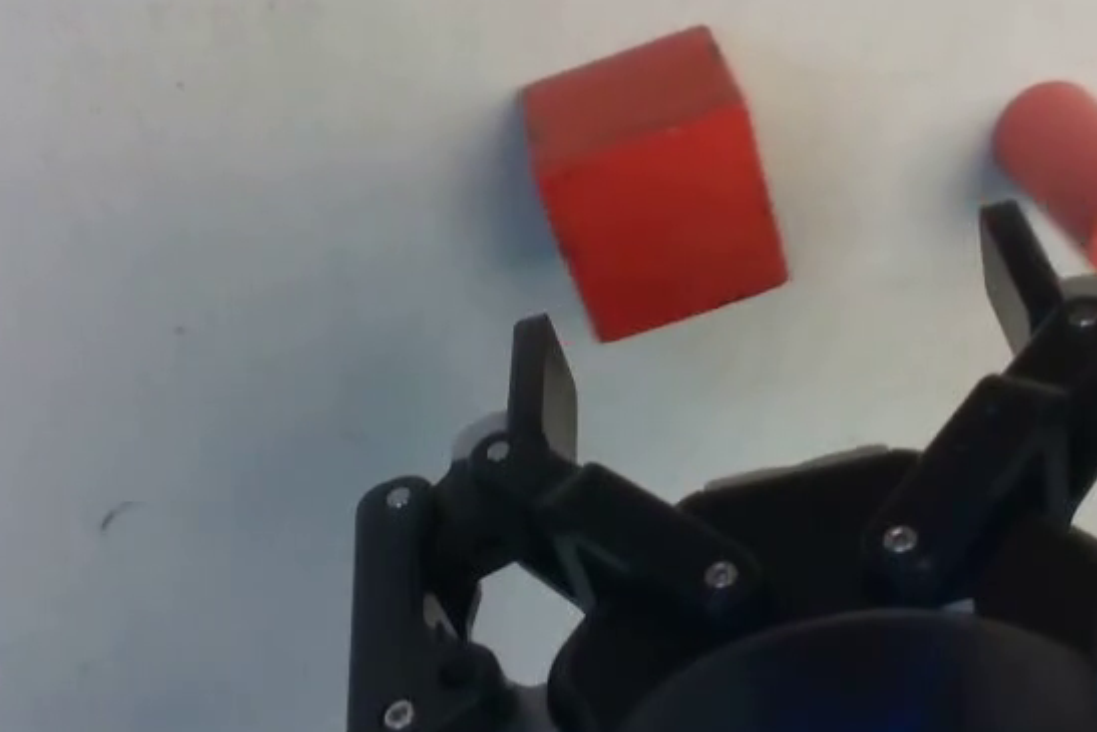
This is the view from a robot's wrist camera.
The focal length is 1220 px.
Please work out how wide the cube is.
Approximately 1.9 in.
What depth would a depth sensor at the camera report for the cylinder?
Approximately 11.0 in.
